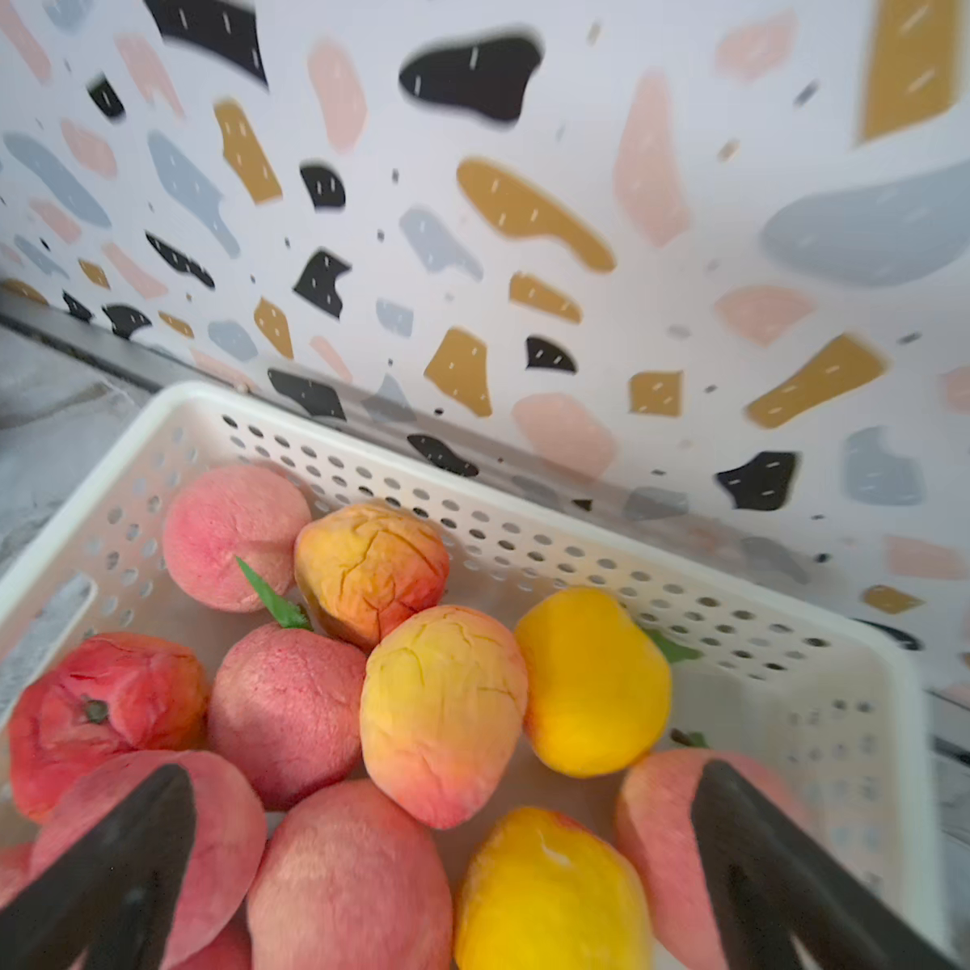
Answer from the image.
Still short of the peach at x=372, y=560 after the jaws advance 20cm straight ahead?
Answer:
No
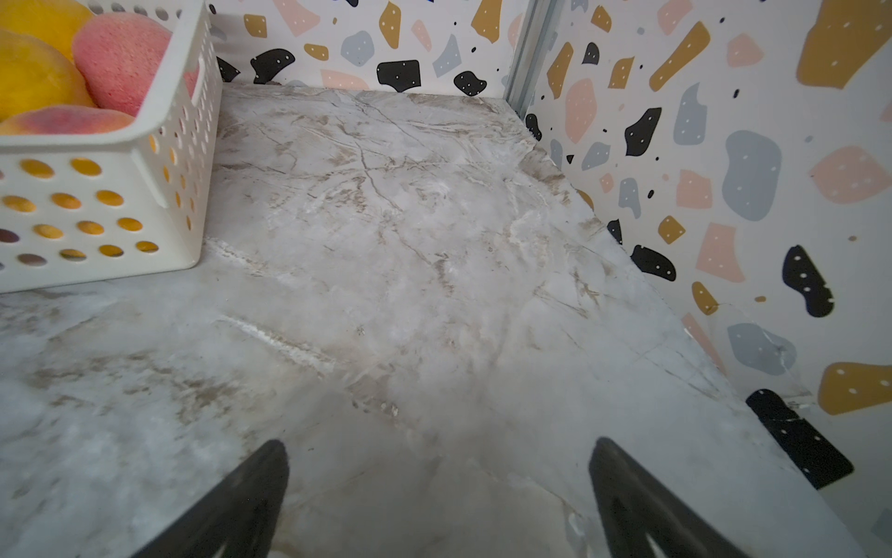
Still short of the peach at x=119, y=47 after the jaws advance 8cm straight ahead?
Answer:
Yes
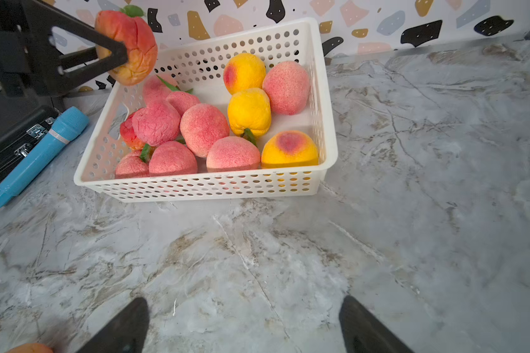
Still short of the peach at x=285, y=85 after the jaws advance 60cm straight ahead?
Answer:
No
